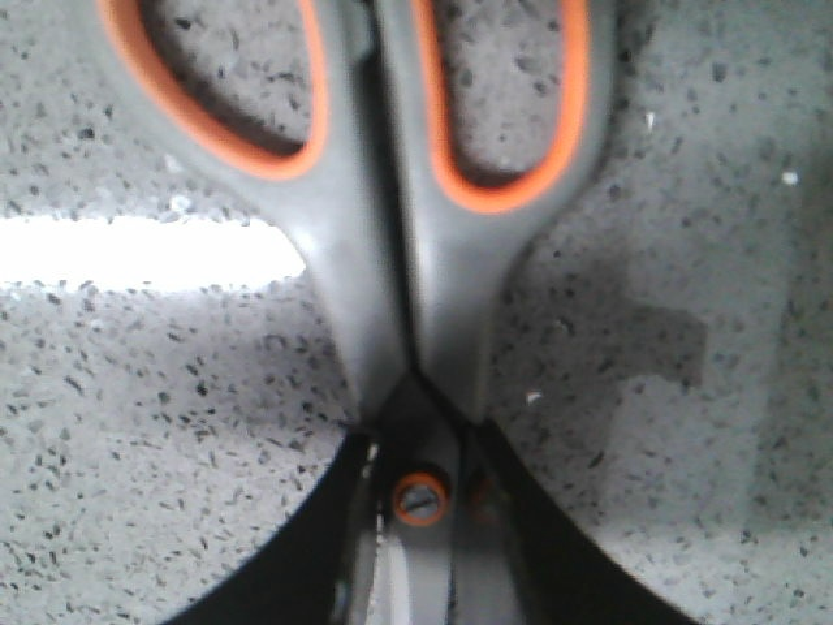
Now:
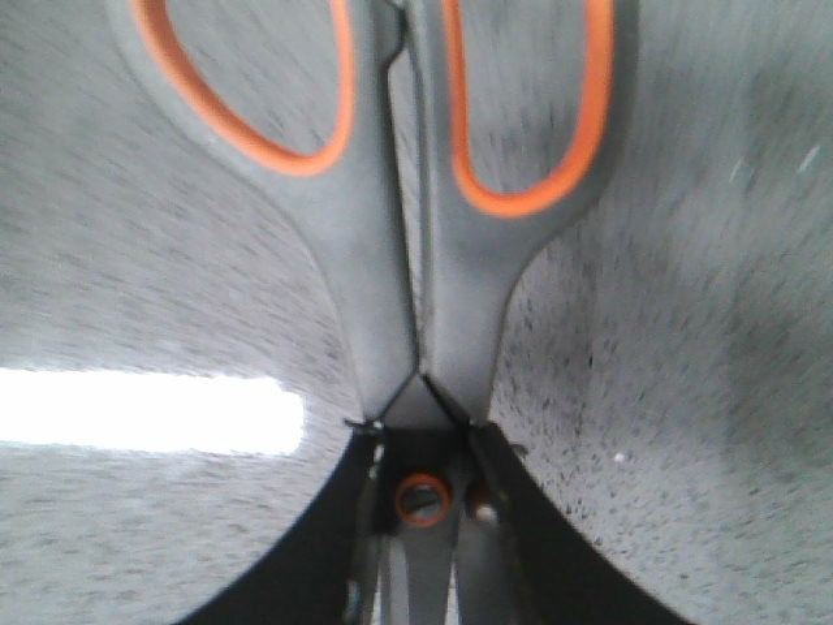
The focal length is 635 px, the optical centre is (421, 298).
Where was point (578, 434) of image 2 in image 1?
[656, 510]
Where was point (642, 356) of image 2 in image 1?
[788, 378]
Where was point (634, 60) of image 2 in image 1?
moved
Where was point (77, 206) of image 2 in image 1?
out of view
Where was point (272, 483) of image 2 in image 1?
[139, 590]
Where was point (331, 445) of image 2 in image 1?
[225, 535]
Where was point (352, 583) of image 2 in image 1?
on the gripper
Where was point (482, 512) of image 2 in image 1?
on the gripper
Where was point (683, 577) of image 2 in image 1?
out of view
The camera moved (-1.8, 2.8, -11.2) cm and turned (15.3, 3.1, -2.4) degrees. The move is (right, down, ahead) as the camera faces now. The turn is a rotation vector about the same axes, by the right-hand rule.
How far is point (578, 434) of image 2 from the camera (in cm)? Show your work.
In image 1: (656, 510)
Lens distortion: small
Corrected for the turn = (656, 510) rotated by (-15.3, -3.1, 2.4) degrees = (634, 727)
Disparity in y = 727 - 434 = 293 px
Pixels from centre = 727 - 298 = 429 px
Depth = (focal length * move down - pixels from centre * move ahead) / disparity = (635 * 2.8 - 429 * (-11.2)) / 293 = (1778 - (-4804.8)) / 293 = 6582.8 / 293 = 22.5 cm
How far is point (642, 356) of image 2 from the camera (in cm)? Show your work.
In image 1: (788, 378)
Lens distortion: small
Corrected for the turn = (788, 378) rotated by (-15.3, -3.1, 2.4) degrees = (761, 571)
Disparity in y = 571 - 356 = 215 px
Pixels from centre = 571 - 298 = 273 px
Depth = (focal length * move down - pixels from centre * move ahead) / disparity = (635 * 2.8 - 273 * (-11.2)) / 215 = (1778 - (-3057.6)) / 215 = 4835.6 / 215 = 22.5 cm
